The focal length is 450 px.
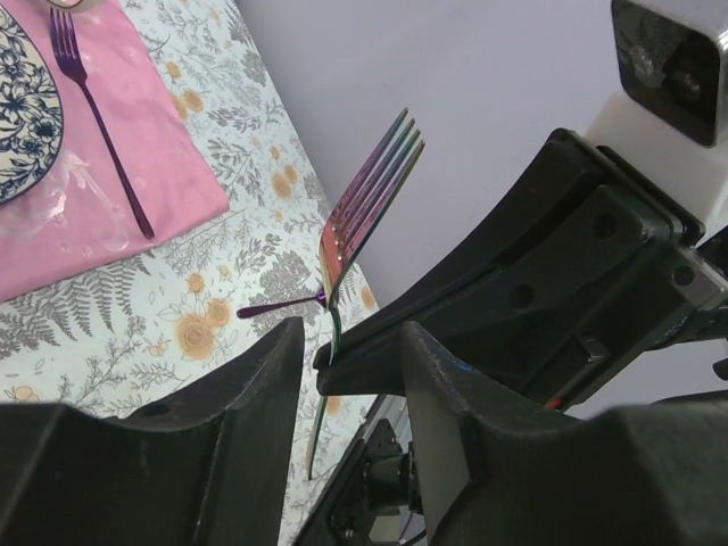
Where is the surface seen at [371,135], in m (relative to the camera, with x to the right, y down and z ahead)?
(0.026, -0.228, 0.720)

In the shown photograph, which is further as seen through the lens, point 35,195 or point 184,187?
point 184,187

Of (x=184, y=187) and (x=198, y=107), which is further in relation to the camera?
(x=198, y=107)

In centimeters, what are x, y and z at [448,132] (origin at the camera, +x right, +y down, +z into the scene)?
(14.3, -22.0, 67.7)

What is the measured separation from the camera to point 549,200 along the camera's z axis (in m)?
0.150

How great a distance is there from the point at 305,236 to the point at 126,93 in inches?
11.38

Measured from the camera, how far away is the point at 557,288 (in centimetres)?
14.1

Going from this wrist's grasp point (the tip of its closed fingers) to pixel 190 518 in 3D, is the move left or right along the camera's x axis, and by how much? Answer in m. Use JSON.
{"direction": "left", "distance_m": 0.020}

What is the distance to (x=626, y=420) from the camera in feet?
0.110

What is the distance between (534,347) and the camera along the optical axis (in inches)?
6.58

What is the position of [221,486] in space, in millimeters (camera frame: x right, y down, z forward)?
(-18, 29, 61)

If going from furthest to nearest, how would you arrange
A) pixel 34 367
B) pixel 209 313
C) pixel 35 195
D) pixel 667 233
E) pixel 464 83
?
pixel 464 83, pixel 209 313, pixel 35 195, pixel 34 367, pixel 667 233

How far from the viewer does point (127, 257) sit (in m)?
0.398

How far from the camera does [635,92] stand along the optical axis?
0.146m

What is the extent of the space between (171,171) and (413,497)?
46.9 centimetres

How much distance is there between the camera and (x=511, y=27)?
602mm

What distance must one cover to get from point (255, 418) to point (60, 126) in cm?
37.7

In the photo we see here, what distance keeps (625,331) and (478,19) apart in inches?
23.60

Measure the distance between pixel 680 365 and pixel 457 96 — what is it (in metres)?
0.495

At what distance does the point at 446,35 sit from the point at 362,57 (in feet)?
0.429

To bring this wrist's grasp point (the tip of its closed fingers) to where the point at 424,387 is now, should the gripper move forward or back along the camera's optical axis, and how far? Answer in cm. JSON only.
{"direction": "back", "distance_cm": 5.3}

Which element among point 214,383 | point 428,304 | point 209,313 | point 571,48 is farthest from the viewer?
point 571,48

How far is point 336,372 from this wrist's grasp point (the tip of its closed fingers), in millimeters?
23

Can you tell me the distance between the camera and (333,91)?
71.8 centimetres

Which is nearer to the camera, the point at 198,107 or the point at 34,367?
the point at 34,367

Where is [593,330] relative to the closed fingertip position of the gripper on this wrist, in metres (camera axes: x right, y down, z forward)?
(0.086, 0.001, 0.008)

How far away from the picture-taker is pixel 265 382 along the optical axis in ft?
0.296
